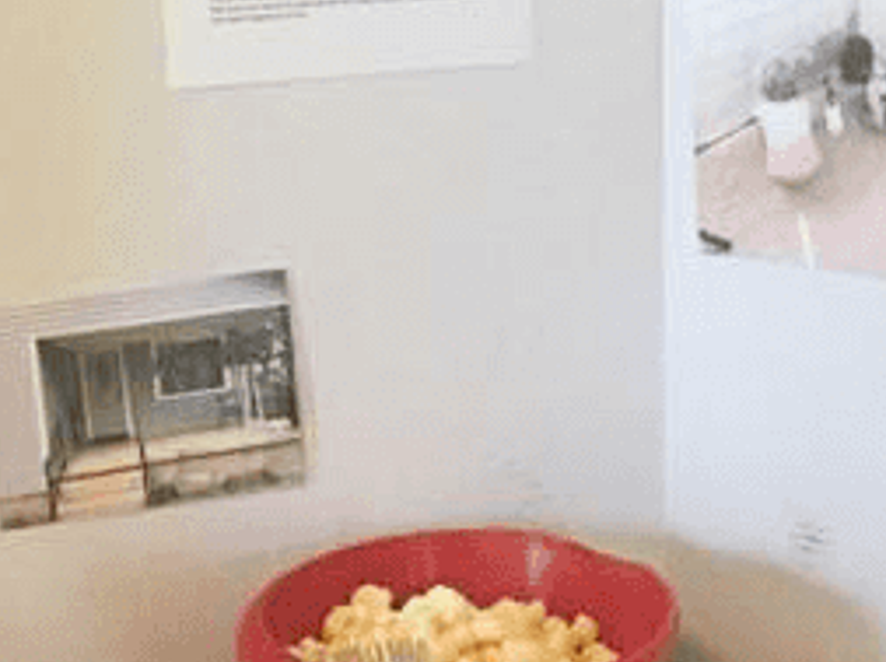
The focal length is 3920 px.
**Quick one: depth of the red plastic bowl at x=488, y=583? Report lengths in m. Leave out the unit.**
2.07

